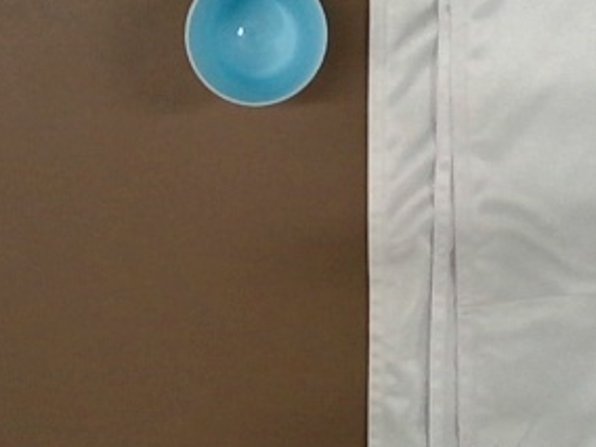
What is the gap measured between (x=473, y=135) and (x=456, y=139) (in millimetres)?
11

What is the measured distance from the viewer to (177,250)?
1.769ft

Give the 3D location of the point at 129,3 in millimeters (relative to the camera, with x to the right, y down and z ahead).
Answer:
(-107, -140, 506)

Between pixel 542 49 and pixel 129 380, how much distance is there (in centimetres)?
35.1

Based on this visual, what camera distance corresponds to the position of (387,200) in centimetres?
53.8

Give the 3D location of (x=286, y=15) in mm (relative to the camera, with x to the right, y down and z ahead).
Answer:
(-7, -131, 508)

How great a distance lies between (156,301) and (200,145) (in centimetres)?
10.8

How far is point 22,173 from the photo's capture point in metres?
0.524

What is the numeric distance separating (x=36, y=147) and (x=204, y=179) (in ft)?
0.362

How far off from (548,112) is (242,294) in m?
0.234

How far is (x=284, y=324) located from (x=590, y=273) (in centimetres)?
20.9

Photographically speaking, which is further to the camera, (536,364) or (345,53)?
(536,364)

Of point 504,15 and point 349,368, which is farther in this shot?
point 349,368

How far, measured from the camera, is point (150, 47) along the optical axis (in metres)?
0.512

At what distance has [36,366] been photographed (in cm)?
55.0

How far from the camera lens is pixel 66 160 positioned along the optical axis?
1.719ft

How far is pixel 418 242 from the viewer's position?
0.543 m

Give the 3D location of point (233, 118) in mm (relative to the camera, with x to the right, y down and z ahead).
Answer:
(-42, -68, 524)

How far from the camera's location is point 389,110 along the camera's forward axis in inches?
20.71

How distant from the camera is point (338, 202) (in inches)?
21.18
